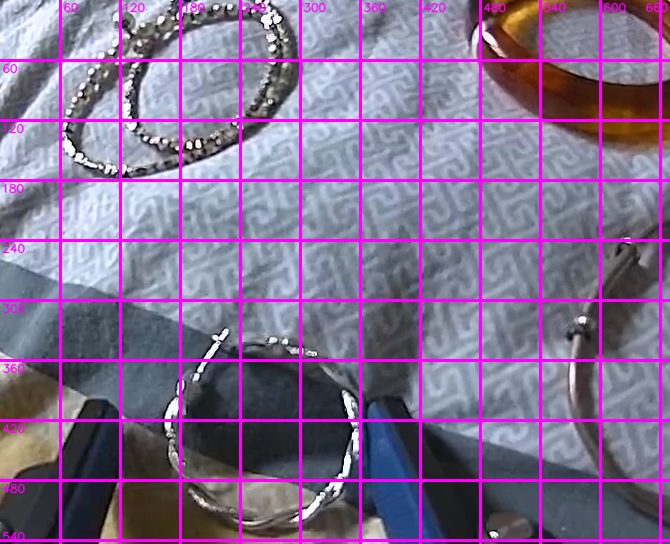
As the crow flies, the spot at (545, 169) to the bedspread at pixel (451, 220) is 27 mm.
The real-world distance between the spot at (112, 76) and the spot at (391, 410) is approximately 139 mm.
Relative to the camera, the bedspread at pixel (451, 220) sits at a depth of 133 mm.
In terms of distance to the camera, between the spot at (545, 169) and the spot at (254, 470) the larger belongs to the spot at (545, 169).
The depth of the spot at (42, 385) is 126 mm.
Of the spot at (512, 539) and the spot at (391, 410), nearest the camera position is the spot at (512, 539).
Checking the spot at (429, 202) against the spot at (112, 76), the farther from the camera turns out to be the spot at (112, 76).
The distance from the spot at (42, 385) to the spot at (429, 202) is 97 mm.
